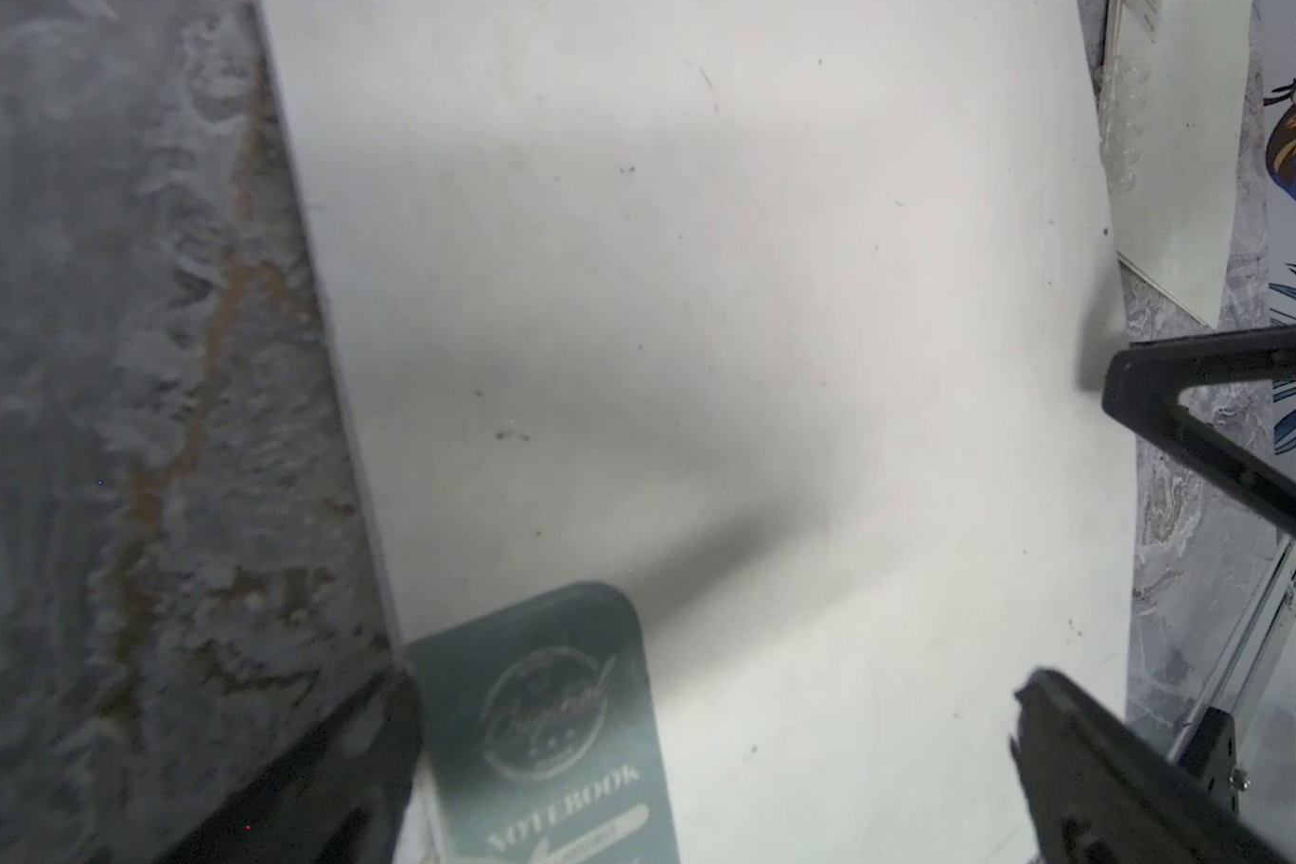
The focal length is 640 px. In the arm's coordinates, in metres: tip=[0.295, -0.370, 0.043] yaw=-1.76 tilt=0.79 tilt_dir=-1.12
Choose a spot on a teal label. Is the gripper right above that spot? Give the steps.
Teal label: at (544, 757)
Going straight down, the gripper lands at: (626, 639)
Gap right in the picture ≈ -0.015 m
Gap up in the picture ≈ -0.015 m
Picture right, in the arm's axes = (cos(yaw), sin(yaw)) = (cos(-1.76), sin(-1.76)) = (-0.188, -0.982)
Picture up, in the arm's axes = (-sin(yaw), cos(yaw)) = (0.982, -0.188)
Move = gap right · picture right + gap up · picture up = -0.015 · (-0.188, -0.982) + (-0.015) · (0.982, -0.188) = (-0.012, 0.018) m
Goal = tip + move = (0.295, -0.370) + (-0.012, 0.018) = (0.283, -0.352) m
Length of the move = √((-0.012)² + 0.018²) = 0.022 m
Lined up (within 0.02 m)? 0.022 ≥ 0.02, so no
